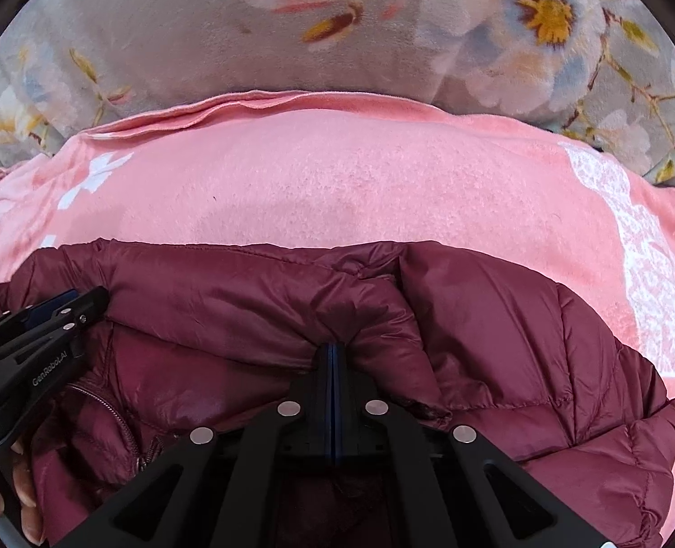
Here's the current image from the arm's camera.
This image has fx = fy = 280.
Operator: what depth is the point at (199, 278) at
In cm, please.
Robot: 11.7 cm
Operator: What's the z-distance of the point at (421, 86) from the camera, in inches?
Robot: 8.5 in
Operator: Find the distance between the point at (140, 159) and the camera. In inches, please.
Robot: 8.9 in
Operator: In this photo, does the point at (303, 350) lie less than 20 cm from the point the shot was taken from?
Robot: yes
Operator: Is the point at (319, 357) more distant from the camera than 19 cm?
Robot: no
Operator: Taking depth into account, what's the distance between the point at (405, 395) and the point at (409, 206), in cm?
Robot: 10.0 cm
